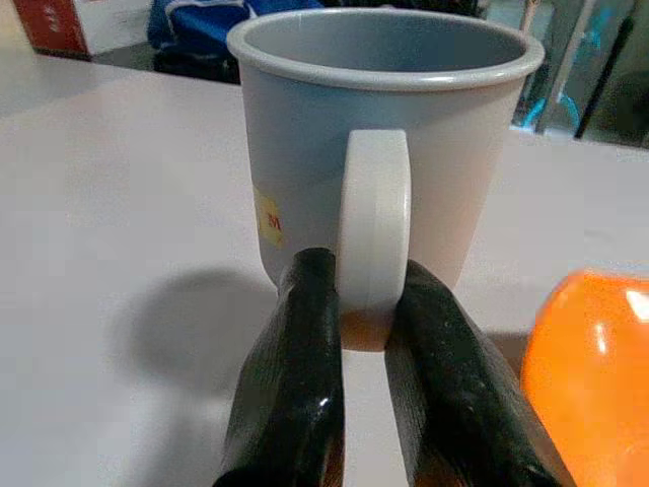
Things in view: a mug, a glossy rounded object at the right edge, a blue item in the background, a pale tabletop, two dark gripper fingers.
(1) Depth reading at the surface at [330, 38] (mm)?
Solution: 160 millimetres
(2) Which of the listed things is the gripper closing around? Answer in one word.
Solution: Mug
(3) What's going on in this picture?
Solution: A gripper with two black fingers is positioned around the handle of a pale grey mug on a light surface, with a shiny orange object to the right and assorted items in the background.
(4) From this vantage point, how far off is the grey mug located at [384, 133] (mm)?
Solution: 94 millimetres
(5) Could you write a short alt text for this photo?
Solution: Two black gripper fingers straddle the handle of a pale mug on a light tabletop.
